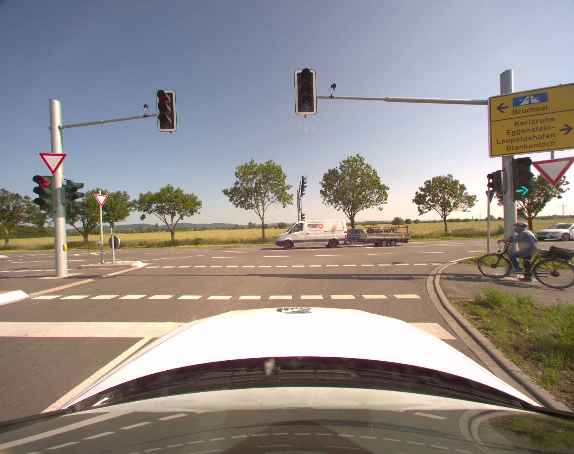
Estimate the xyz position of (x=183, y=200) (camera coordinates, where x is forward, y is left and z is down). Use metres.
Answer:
(33.38, 16.68, -3.81)

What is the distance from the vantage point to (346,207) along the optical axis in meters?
33.3

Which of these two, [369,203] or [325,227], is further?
[369,203]

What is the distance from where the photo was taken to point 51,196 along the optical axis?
724 centimetres

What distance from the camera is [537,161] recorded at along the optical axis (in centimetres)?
611

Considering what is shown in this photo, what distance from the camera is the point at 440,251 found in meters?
13.1

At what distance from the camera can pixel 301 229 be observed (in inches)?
694

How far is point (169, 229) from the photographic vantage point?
3356 cm

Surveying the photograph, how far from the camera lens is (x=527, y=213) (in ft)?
115

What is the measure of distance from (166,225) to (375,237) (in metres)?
30.6

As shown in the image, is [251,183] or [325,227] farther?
[251,183]

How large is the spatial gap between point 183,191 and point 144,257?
2145 cm

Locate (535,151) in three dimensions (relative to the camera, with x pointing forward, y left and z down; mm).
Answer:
(6037, -6862, -2051)

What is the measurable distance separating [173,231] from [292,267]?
103ft

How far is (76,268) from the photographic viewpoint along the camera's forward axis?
952 centimetres

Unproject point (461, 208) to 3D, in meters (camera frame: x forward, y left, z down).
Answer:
(31.27, -24.84, -2.48)

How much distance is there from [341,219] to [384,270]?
34.4ft

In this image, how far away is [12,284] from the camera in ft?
21.5

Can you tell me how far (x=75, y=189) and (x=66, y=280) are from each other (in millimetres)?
3197

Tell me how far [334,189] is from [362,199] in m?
4.48

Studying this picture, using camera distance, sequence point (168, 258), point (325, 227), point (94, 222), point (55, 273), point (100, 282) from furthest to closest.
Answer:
point (94, 222)
point (325, 227)
point (168, 258)
point (55, 273)
point (100, 282)

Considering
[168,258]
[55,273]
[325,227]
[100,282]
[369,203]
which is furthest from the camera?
[369,203]

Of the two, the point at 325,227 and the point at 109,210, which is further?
the point at 109,210
